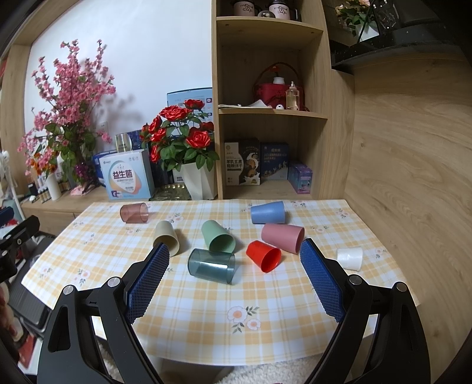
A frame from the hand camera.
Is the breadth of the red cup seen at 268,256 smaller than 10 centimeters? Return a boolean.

True

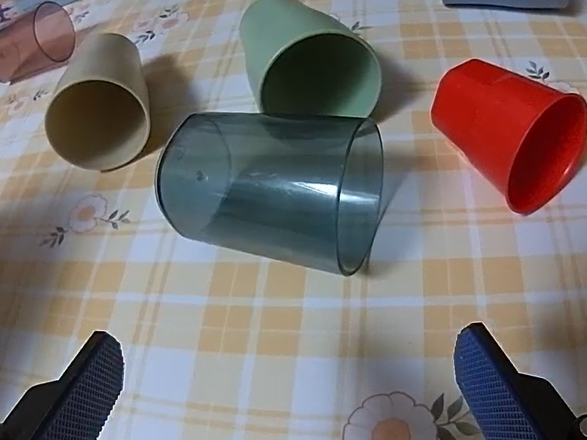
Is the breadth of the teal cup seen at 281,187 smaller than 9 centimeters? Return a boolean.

True

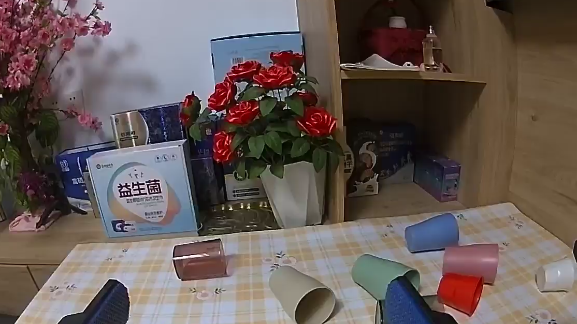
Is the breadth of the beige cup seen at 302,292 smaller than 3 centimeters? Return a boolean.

False

